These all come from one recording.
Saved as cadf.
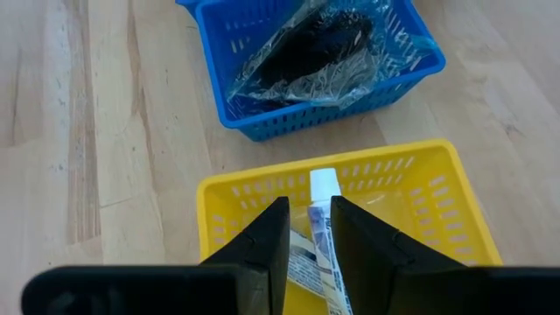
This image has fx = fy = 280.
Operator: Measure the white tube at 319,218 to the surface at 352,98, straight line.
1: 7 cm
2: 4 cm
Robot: 1: 7 cm
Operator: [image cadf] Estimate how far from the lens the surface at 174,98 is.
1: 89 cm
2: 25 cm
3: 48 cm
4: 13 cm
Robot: 2: 25 cm
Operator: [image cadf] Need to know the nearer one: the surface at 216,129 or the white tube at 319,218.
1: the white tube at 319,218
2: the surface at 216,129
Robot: 1: the white tube at 319,218
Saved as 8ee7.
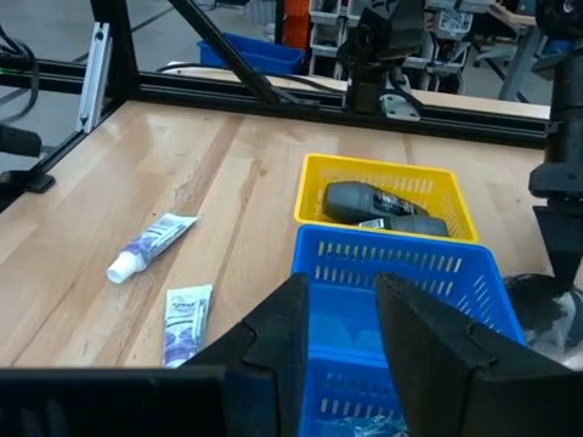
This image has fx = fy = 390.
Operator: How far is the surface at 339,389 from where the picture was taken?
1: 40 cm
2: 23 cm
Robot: 2: 23 cm
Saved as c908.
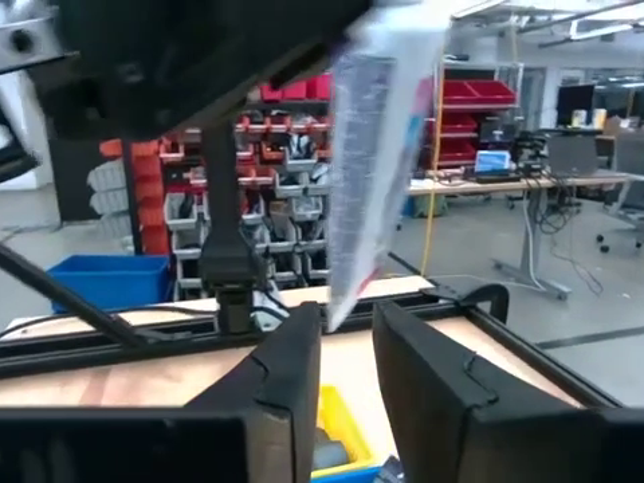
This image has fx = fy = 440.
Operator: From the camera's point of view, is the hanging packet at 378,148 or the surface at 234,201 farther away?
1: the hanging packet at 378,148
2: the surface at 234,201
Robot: 2: the surface at 234,201
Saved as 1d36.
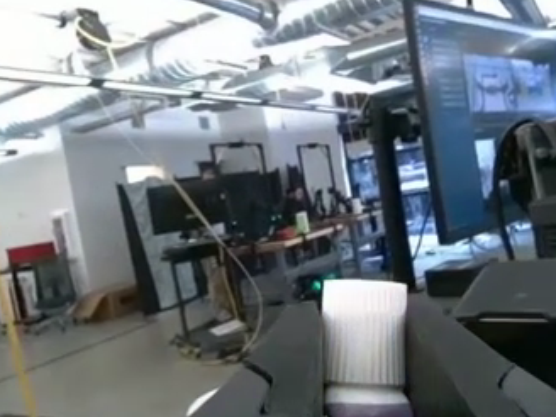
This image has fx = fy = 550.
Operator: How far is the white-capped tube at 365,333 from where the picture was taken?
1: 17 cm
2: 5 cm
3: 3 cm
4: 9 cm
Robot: 4: 9 cm
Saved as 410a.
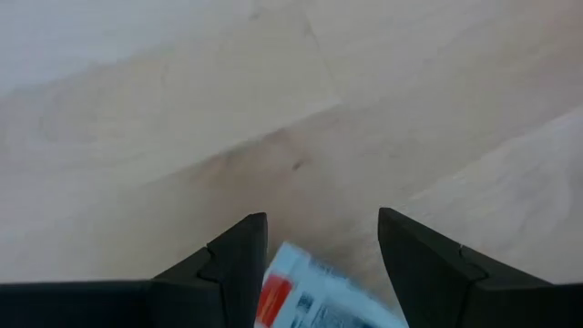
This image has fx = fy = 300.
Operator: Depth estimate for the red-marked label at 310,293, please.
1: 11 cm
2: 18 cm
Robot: 1: 11 cm
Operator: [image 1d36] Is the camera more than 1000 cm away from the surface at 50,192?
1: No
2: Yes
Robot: 1: No
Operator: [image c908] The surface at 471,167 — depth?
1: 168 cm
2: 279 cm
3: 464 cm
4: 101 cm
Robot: 2: 279 cm
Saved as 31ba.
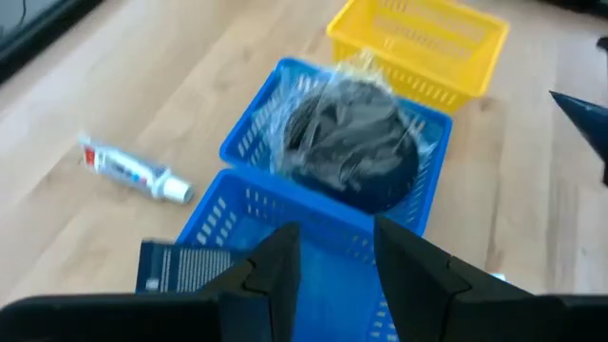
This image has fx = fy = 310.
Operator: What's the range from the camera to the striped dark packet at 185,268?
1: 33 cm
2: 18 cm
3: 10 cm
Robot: 2: 18 cm
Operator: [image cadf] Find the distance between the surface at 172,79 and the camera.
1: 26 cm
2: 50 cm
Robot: 1: 26 cm
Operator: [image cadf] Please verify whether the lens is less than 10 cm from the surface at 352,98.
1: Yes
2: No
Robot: 2: No
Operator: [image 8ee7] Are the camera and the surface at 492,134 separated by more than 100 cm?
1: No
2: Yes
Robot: 1: No
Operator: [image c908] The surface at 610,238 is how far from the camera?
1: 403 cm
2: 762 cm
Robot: 1: 403 cm
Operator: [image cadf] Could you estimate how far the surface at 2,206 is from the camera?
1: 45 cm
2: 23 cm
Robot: 2: 23 cm
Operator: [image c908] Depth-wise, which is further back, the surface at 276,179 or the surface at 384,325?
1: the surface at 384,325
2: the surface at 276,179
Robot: 2: the surface at 276,179
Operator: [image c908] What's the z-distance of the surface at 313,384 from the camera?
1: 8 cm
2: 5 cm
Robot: 1: 8 cm
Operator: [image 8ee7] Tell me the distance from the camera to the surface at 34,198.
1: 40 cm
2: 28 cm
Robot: 1: 40 cm
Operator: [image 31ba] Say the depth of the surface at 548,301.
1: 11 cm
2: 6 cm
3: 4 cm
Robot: 3: 4 cm
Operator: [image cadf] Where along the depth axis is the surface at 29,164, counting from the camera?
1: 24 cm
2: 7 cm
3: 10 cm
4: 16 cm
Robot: 1: 24 cm
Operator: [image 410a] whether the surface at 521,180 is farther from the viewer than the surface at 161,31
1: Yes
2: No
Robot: 1: Yes
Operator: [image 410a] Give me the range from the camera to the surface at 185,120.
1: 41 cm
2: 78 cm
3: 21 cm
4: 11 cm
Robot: 4: 11 cm
